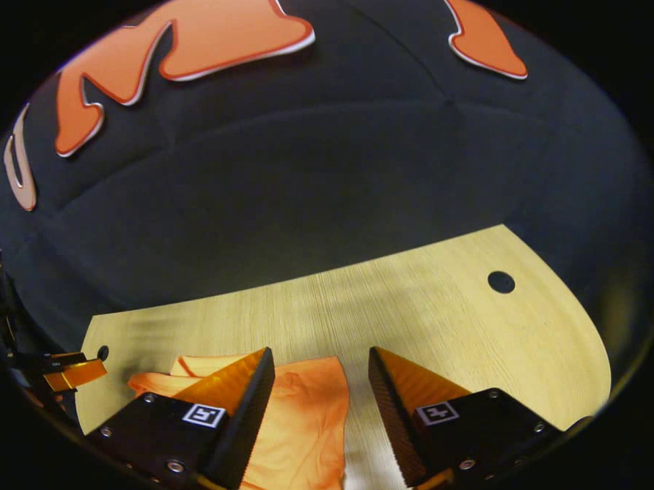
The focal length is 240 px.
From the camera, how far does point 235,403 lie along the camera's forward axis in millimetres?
76

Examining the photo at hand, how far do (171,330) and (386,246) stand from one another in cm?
42.4

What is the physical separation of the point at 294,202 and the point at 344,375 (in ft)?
0.828

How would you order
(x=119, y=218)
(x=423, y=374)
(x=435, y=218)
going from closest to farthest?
(x=423, y=374), (x=119, y=218), (x=435, y=218)

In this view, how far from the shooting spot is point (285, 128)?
0.729ft

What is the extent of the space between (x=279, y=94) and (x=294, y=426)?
0.401 metres

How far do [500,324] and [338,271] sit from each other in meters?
0.282

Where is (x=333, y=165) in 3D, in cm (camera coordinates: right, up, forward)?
(0.9, 10.7, 26.6)

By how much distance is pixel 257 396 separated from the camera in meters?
0.093

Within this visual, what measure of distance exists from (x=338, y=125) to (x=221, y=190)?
0.161m

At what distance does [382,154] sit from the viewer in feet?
0.864

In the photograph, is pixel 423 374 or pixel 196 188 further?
pixel 196 188

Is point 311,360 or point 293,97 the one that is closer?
point 293,97

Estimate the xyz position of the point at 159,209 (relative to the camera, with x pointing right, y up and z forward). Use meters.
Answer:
(-0.224, 0.058, 0.257)

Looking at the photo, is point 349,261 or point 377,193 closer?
point 377,193

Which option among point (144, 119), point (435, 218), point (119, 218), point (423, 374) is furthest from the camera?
point (435, 218)

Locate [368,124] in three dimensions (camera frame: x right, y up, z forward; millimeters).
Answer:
(48, 154, 233)

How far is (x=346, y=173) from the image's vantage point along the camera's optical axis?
27.7 centimetres

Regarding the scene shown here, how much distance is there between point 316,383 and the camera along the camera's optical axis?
0.239m

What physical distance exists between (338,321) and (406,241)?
0.191m

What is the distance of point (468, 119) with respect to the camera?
230 mm

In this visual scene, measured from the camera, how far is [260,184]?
267 millimetres

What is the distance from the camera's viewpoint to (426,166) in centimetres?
28.3
